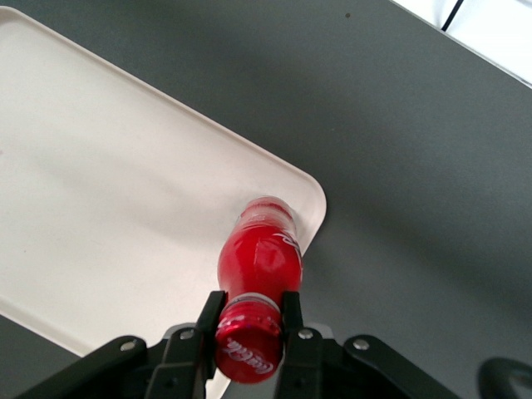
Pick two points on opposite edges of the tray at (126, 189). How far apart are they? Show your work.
Actual span ≈ 26.9 cm
Edge pixels: (38, 332), (170, 98)
Span in pixels = √((170 − 38)² + (332 − 98)²) = 269 px
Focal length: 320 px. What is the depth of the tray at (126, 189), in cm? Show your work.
Distance = focal length × actual span ÷ span in pixels = 320 × 26.9 ÷ 269 = 32.0 cm
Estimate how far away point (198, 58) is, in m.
0.313
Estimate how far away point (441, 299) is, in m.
0.326
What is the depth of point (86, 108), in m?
0.313
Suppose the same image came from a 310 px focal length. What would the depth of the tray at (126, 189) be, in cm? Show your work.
Distance = focal length × actual span ÷ span in pixels = 310 × 26.9 ÷ 269 = 31.0 cm
